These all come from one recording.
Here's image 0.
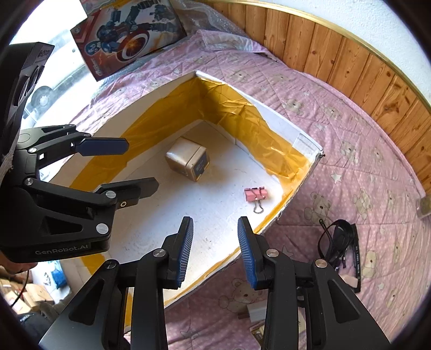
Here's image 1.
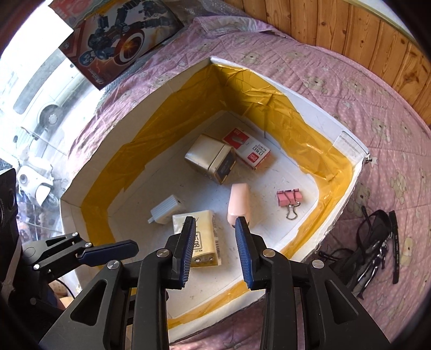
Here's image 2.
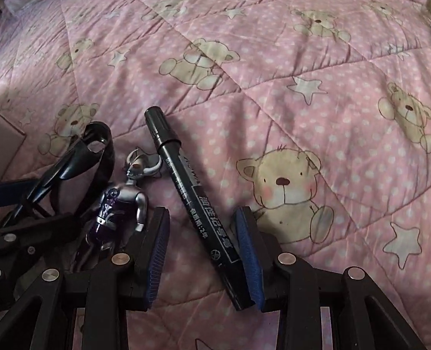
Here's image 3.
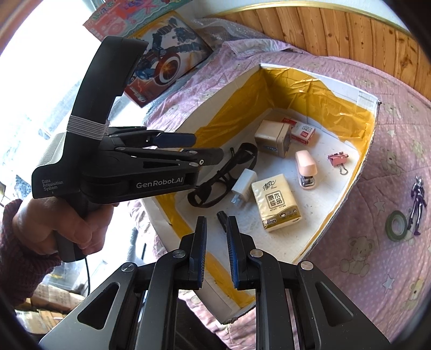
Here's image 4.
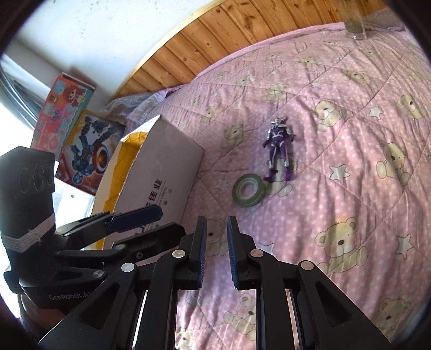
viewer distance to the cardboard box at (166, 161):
0.262 meters
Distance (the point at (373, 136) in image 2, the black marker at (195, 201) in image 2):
0.121 meters
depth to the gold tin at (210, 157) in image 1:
0.211 meters
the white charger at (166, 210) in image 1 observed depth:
0.219 meters
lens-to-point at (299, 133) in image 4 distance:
0.216 meters
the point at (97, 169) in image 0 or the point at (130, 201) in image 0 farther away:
The point at (97, 169) in image 0
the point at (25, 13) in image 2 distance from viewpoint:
0.368 meters
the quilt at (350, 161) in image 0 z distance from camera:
0.276 meters
